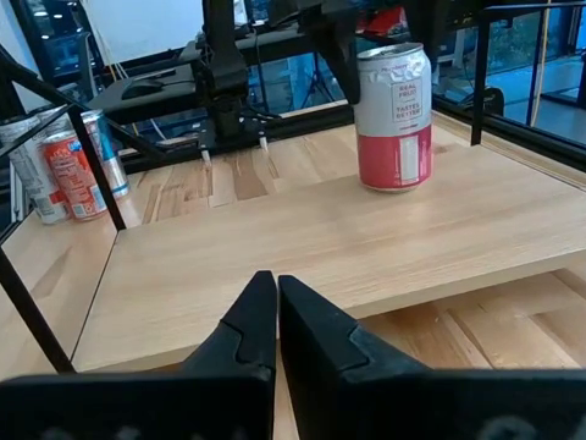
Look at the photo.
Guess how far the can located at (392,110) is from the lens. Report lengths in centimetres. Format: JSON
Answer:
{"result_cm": 33.0}
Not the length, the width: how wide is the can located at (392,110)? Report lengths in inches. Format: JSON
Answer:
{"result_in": 2.4}
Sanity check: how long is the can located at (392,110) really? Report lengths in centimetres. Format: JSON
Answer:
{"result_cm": 12.6}
